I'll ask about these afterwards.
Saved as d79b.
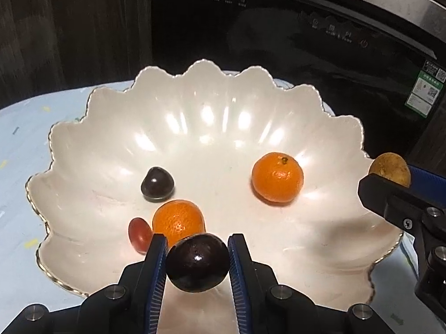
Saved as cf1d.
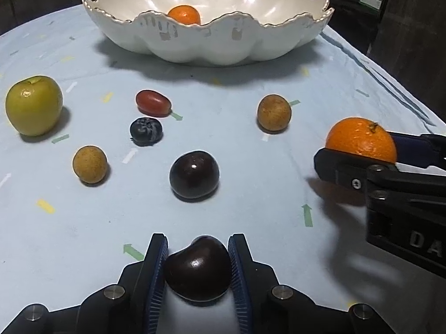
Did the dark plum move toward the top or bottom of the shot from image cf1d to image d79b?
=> top
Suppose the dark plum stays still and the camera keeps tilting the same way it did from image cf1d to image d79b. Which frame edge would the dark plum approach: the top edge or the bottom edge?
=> the top edge
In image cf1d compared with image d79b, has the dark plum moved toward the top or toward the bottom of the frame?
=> toward the bottom
